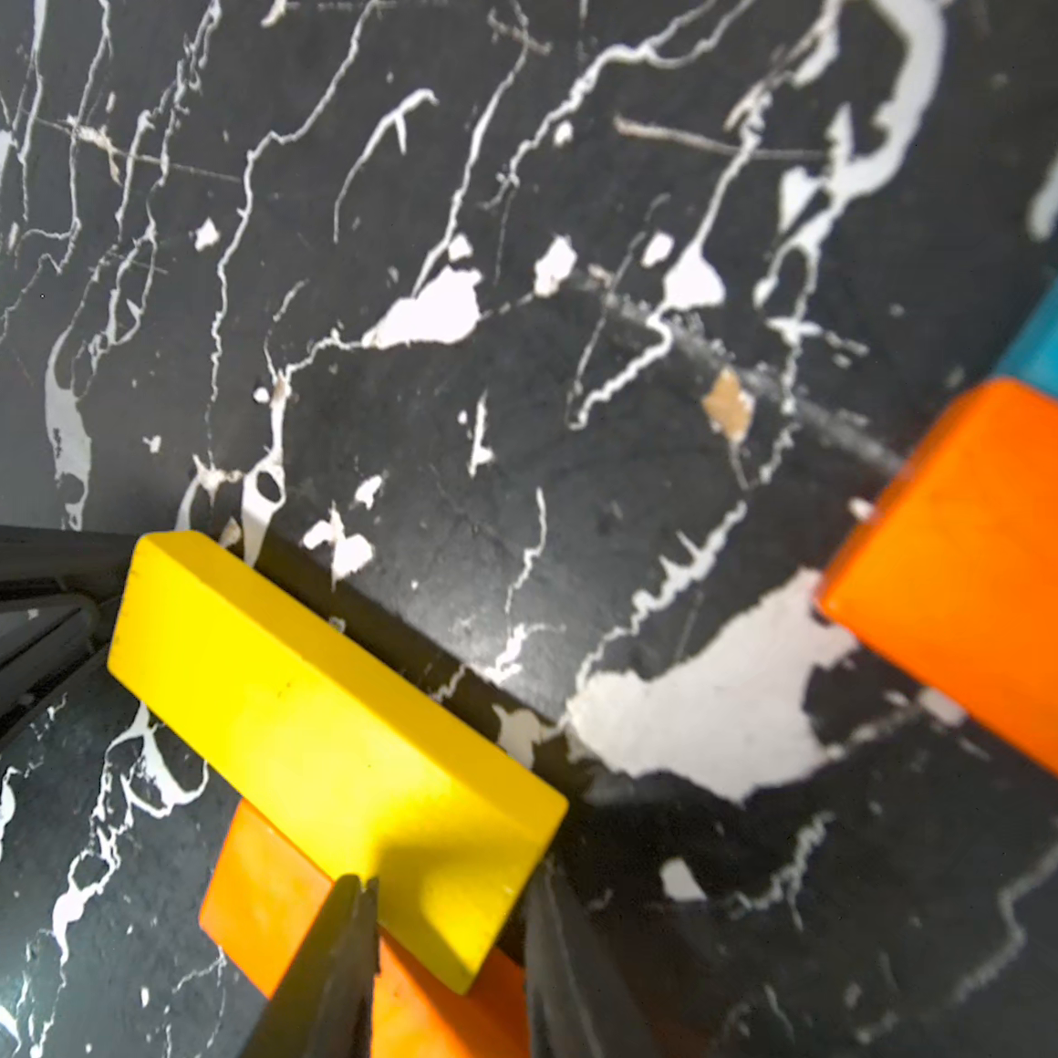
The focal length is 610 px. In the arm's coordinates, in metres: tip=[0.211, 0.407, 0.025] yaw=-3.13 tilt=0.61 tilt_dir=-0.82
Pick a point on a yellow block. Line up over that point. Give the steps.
Yellow block: at (332, 749)
Spot straight below the gripper: (455, 904)
Error right in the image ≈ -0.015 m
Error up in the image ≈ 0.024 m
Image right, in the arm's axes = (cos(yaw), sin(yaw)) = (cos(-3.13), sin(-3.13)) = (-1.000, -0.012)
Image up, in the arm's axes = (-sin(yaw), cos(yaw)) = (0.012, -1.000)
Move = error right × image right + error up × image up = -0.015 × (-1.000, -0.012) + 0.024 × (0.012, -1.000) = (0.015, -0.024) m
New position = tip + move = (0.211, 0.407) + (0.015, -0.024) = (0.226, 0.383) m
Length of the move = √(0.015² + (-0.024)²) = 0.028 m
Lined up to begin with (within 0.02 m)? 0.028 ≥ 0.02, so no
